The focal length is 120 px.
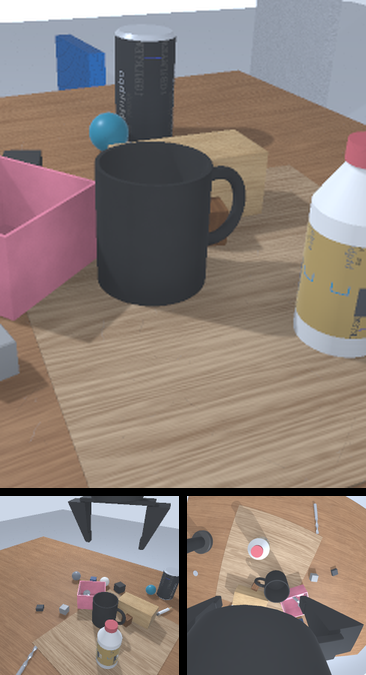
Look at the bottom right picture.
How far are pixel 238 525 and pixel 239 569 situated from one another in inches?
6.35

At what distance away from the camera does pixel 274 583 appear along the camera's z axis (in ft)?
1.539

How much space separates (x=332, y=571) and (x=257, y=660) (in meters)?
0.483

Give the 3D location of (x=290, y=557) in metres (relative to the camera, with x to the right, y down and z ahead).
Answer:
(0.052, -0.101, 0.432)

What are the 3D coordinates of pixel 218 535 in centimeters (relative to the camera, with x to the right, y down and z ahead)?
(-20.6, -18.1, 38.5)

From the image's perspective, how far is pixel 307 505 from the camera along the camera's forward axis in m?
0.355

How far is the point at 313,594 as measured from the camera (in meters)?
0.503

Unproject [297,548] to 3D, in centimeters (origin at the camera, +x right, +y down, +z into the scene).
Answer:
(7.6, -13.0, 41.9)

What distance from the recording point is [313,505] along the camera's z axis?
354mm

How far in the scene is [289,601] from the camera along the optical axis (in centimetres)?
50.7

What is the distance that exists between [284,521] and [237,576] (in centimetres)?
26.8

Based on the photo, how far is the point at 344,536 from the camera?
0.403 metres

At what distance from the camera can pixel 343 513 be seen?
364mm

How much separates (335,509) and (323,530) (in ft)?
0.334

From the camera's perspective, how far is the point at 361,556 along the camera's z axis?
0.437m

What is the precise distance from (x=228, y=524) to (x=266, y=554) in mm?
198

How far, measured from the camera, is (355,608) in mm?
555

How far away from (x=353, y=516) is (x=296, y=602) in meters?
0.432
